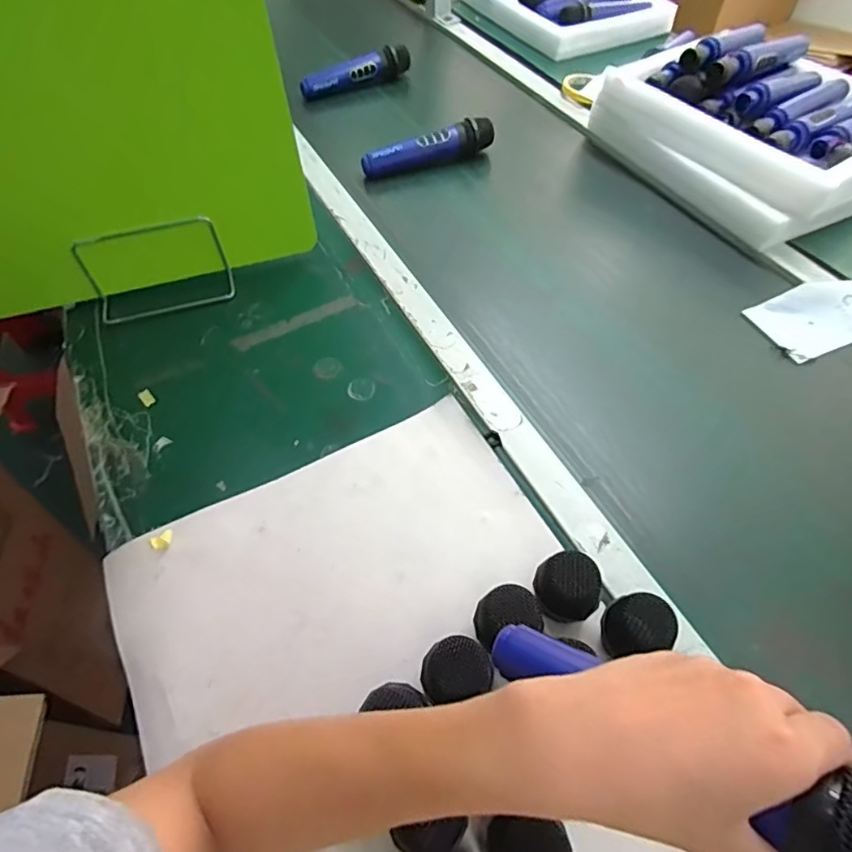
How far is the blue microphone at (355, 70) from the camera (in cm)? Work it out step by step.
Opposite edges: (302, 96), (410, 56)
Real size across the view: about 20.0 cm
Apparent size = sqrt((410 - 302)^2 + (96 - 56)^2) = 115 px
Focal length: about 530 px
Depth = focal length * real size / apparent size = 530 * 20.0 / 115 = 92.2 cm
